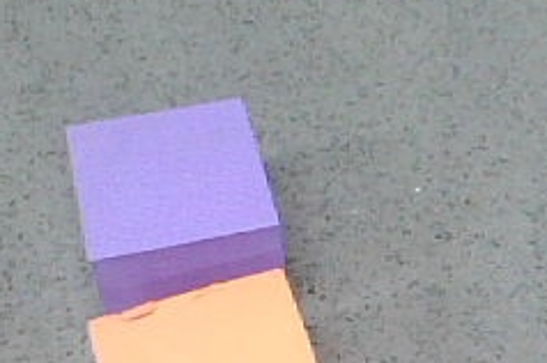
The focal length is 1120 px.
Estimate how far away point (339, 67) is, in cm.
49.1
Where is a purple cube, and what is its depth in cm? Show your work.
Pixel: (180, 219)
Opposite edges: (82, 222), (262, 172)
Span in pixels = √((262 - 82)² + (222 - 172)²) = 187 px
Actual span ≈ 5.9 cm
Distance = focal length · actual span / span in pixels = 1120 · 5.9 / 187 = 35.3 cm
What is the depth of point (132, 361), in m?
0.325
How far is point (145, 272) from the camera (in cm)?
35.7
